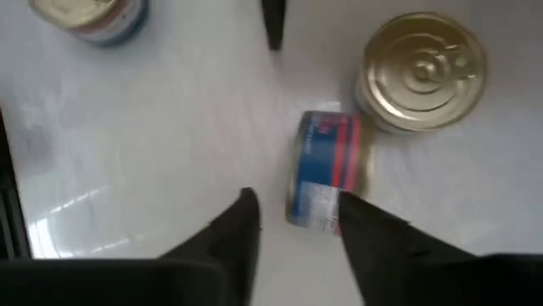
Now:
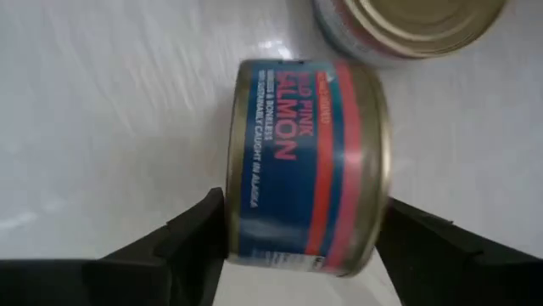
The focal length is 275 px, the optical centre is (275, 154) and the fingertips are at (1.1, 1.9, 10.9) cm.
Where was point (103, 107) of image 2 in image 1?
[223, 155]
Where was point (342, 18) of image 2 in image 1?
[366, 104]
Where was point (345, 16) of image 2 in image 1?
[367, 104]
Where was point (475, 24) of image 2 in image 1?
[457, 111]
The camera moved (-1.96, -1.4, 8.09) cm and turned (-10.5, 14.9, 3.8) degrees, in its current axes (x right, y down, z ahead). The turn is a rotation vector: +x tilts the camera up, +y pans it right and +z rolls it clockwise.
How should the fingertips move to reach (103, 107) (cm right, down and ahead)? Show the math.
Match in image 1: (223, 155)
Lens distortion: small
With the camera's turn undone = (223, 155) rotated by (10.5, -14.9, -3.8) degrees = (140, 108)
Disparity in x = 140 - 103 = 37 px
Pixels from centre = 140 - 275 = -135 px
Depth = (focal length · move right - pixels from centre · move ahead) / disparity = (275 · (-1.96) - (-135) · 8.09) / 37 = (-539 - (-1092.15)) / 37 = 553.15 / 37 = 14.9 cm
Right of the camera = (x - centre x) · depth / focal length = (103 - 275) · 14.9 / 275 = -9.3 cm
Down from the camera = (y - centre y) · depth / focal length = (107 - 154) · 14.9 / 275 = -2.5 cm
Offset = (right, down, depth) - fingertips = (-9.3, -2.5, 14.9) - (1.1, 1.9, 10.9) = (-10.4, -4.4, 4.0) cm
Would the fingertips close on that exact spot? no
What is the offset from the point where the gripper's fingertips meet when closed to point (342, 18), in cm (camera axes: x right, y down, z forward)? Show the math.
Match in image 1: (366, 104)
Lens distortion: small
With the camera's turn undone = (366, 104) rotated by (10.5, -14.9, -3.8) degrees = (289, 50)
Disparity in x = 289 - 342 = -53 px
Pixels from centre = 289 - 275 = 14 px
Depth = (focal length · move right - pixels from centre · move ahead) / disparity = (275 · (-1.96) - 14 · 8.09) / (-53) = (-539 - 113.26) / (-53) = -652.26 / (-53) = 12.3 cm
Right of the camera = (x - centre x) · depth / focal length = (342 - 275) · 12.3 / 275 = 3.0 cm
Down from the camera = (y - centre y) · depth / focal length = (18 - 154) · 12.3 / 275 = -6.1 cm
Offset = (right, down, depth) - fingertips = (3.0, -6.1, 12.3) - (1.1, 1.9, 10.9) = (1.9, -8.0, 1.4) cm
Would the fingertips close on that exact spot? no
